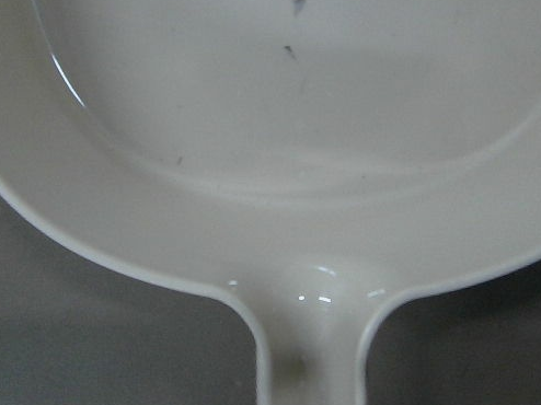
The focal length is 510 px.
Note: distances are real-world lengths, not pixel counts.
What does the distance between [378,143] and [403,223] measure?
32 mm

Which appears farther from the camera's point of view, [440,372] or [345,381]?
[440,372]

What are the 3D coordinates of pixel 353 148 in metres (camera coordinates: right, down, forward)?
(0.029, -0.019, 0.177)

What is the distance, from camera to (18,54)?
0.566 feet

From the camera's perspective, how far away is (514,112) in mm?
173

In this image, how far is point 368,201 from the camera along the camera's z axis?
17.0cm

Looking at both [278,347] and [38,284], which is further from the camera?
[38,284]

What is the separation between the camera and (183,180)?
17.8 cm

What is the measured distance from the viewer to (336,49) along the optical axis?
0.174 m

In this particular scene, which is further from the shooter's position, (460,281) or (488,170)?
(488,170)

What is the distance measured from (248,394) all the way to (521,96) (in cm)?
14.9

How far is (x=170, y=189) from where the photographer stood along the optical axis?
0.574 ft

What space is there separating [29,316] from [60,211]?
0.073 metres

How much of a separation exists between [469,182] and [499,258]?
34mm

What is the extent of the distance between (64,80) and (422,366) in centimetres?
17.1

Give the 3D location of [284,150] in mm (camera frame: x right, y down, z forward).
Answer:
(5, -18, 178)

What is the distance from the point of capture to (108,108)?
18.2cm

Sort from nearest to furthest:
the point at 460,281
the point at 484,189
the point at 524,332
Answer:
the point at 460,281 < the point at 484,189 < the point at 524,332

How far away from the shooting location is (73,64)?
0.181m

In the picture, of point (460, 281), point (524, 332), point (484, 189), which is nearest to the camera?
point (460, 281)

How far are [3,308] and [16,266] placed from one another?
0.060 ft

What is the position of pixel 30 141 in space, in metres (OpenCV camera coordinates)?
(-0.077, -0.020, 0.163)

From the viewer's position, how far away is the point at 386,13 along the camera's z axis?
0.171m
